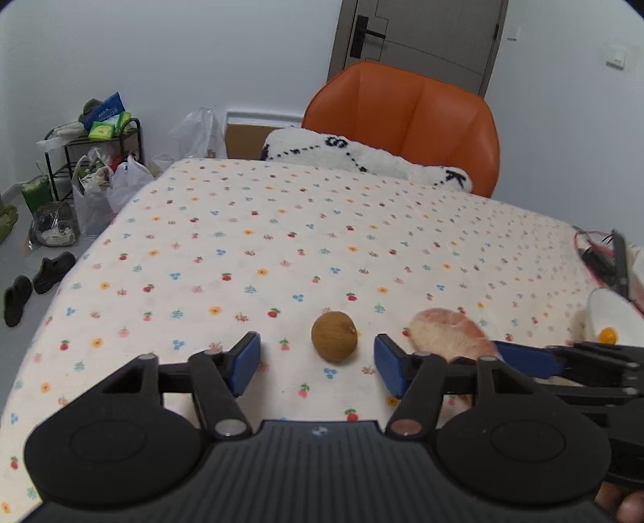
Q: Distance, the flower-printed cream tablecloth located at (242, 262) to point (541, 91)?
A. 296.6 centimetres
B. 1182.4 centimetres
C. 592.2 centimetres
D. 148.5 centimetres
A: D
Q: What's the range from the camera to the flower-printed cream tablecloth located at (242, 262)?
A. 78.6 centimetres
B. 11.4 centimetres
C. 21.7 centimetres
D. 41.3 centimetres
A: C
Q: For the white fluffy cushion located at (362, 159) and point (159, 306), which is farther from the camera?
A. the white fluffy cushion located at (362, 159)
B. point (159, 306)
A: A
Q: Estimate depth: the orange padded chair located at (403, 117).
A. 65.5 centimetres
B. 36.3 centimetres
A: A
Q: how far away is the small round brown fruit located at (334, 337) from the camera in this shot
A. 7.7 centimetres
B. 15.7 centimetres
C. 3.8 centimetres
D. 32.2 centimetres
A: B
Q: Estimate, in the real 3D scene, the distance from point (139, 136) to the small round brown fruit located at (334, 337).
A. 173.5 centimetres
B. 85.1 centimetres
A: A
Q: In this image, is point (186, 264) over 9.7 centimetres away from the camera?
A. No
B. Yes
A: B
